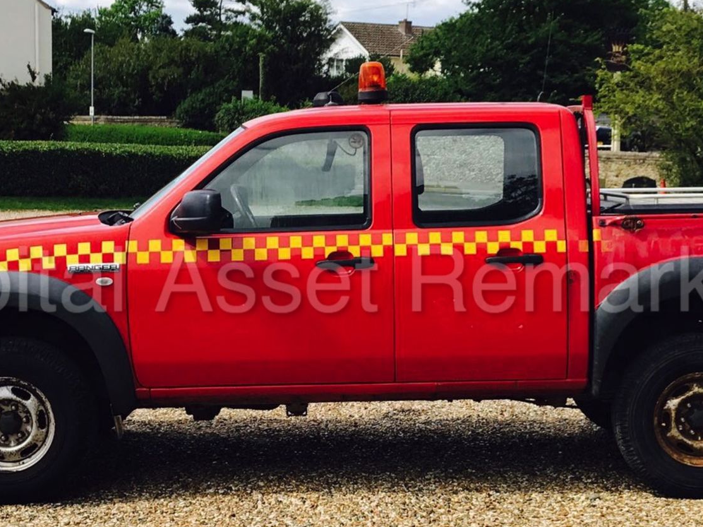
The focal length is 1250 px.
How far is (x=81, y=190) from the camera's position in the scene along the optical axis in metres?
27.9

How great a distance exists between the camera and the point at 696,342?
5845 millimetres

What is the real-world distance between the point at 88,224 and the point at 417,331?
166cm

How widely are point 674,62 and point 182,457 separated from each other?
20.0m

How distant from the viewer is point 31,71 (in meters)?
38.1

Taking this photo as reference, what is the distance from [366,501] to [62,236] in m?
1.90

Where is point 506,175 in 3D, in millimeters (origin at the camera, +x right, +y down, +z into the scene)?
(737, -418, 5939)

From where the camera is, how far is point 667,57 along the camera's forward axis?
2524cm

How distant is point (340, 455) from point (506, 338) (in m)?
1.48

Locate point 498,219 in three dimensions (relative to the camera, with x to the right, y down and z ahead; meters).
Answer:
(0.69, -0.21, 5.88)

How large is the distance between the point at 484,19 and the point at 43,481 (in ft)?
140

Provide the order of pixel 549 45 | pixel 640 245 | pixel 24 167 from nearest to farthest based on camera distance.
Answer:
pixel 640 245 < pixel 24 167 < pixel 549 45

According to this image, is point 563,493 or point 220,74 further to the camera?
point 220,74

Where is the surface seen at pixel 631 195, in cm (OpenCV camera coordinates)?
(149, -36, 662)

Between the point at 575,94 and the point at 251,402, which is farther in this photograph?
the point at 575,94

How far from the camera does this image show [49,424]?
19.1 feet

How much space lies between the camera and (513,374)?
591cm

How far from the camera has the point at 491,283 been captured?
5.82 meters

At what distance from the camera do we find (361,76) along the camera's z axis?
20.6ft

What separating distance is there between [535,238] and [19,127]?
106ft

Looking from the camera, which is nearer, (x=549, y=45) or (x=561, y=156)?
(x=561, y=156)

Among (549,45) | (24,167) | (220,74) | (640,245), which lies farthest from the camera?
(220,74)

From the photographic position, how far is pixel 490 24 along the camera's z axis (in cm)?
4647
